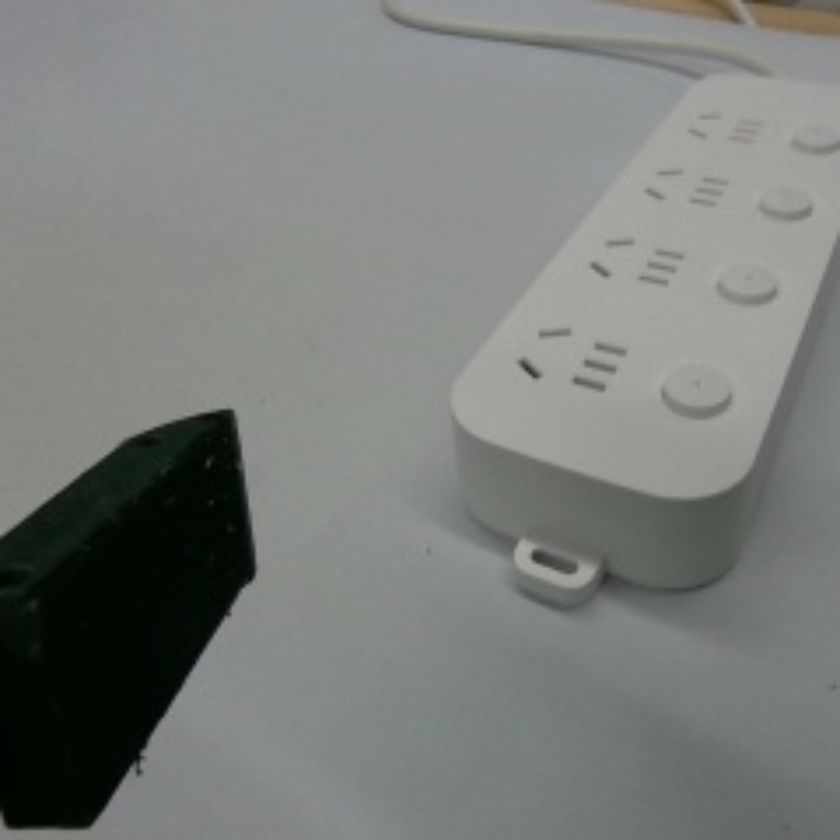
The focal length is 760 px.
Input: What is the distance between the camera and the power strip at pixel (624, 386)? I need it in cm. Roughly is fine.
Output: The camera is 17 centimeters from the power strip at pixel (624, 386).
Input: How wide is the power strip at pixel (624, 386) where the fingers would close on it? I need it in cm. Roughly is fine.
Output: Somewhere near 7 centimeters.
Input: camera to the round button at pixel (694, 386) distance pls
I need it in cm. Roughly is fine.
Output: Estimated at 16 centimeters.
